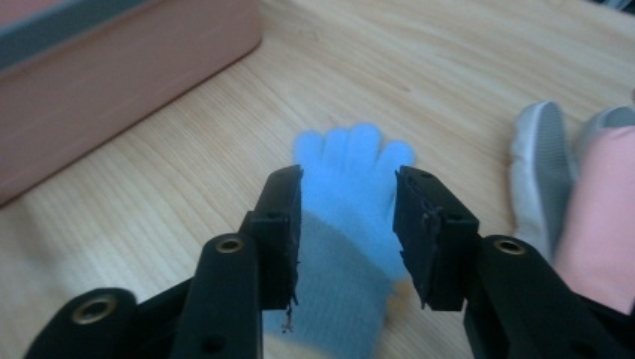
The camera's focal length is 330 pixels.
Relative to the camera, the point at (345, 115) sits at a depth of 22.7 cm.
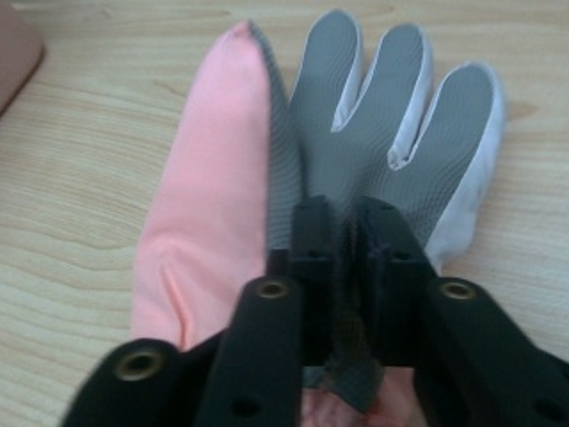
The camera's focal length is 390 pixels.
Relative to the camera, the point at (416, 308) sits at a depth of 7.3 cm.
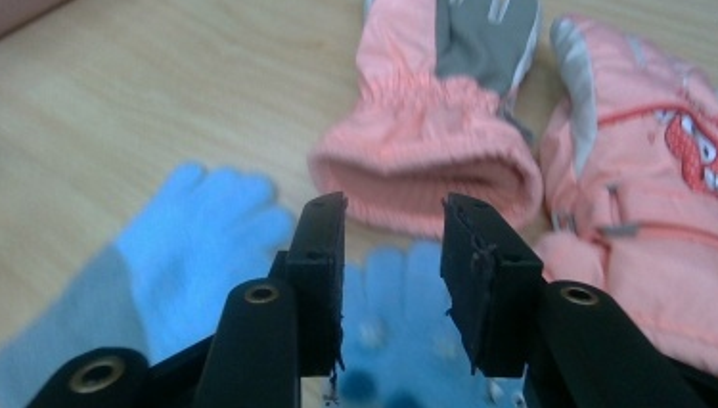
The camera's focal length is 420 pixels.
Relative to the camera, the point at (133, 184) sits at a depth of 21.8 cm.
